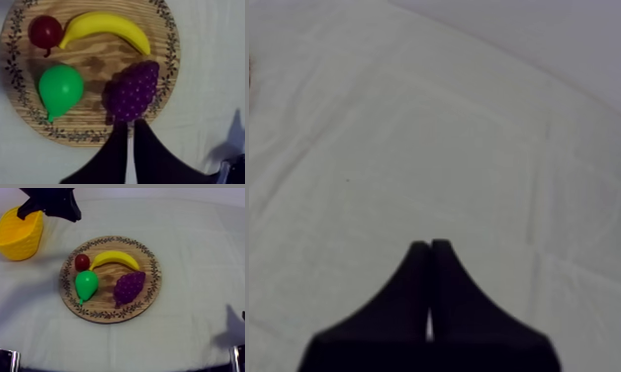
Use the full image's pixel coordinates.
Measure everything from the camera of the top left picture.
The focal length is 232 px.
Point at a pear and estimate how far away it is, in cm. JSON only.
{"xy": [61, 88], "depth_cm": 34.7}
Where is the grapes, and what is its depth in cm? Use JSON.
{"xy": [134, 91], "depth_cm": 40.1}
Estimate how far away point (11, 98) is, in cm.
35.9
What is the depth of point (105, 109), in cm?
43.5
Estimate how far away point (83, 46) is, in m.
0.401
